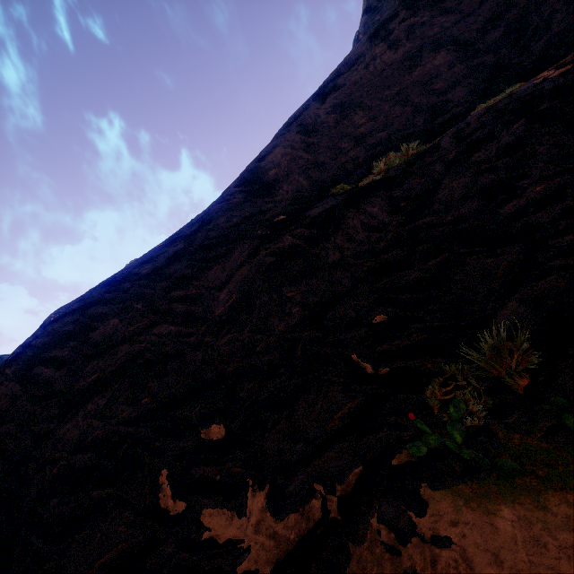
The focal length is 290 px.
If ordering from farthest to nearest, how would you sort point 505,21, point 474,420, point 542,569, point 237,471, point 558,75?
point 505,21 → point 558,75 → point 237,471 → point 474,420 → point 542,569

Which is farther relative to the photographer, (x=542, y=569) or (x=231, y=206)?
(x=231, y=206)

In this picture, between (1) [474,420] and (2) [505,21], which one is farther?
(2) [505,21]

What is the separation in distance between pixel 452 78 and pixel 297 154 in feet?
17.6

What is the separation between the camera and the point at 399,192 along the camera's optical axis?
6277mm

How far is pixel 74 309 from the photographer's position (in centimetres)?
764

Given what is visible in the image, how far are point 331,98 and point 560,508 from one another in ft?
41.8

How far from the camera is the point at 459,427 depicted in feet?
8.92

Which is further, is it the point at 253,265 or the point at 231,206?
the point at 231,206

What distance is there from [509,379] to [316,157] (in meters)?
9.16

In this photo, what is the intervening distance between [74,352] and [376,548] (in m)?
6.68

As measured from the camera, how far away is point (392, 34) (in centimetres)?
1071

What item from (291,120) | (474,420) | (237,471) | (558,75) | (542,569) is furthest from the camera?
(291,120)

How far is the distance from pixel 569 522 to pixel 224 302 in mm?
5497

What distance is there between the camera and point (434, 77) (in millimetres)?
9406

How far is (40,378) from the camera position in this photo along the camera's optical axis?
5961 mm

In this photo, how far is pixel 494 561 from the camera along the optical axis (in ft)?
6.45

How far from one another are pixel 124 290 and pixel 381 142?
29.7ft

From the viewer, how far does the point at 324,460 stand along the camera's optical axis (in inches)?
126

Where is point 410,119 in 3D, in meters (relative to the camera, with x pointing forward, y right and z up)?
(9.27, 3.98, 5.40)

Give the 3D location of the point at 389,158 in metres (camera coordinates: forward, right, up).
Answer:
(8.85, 3.17, 3.97)

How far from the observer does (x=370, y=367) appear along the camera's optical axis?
13.2 ft

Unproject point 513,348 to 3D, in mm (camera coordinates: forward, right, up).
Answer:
(3121, 2463, -668)
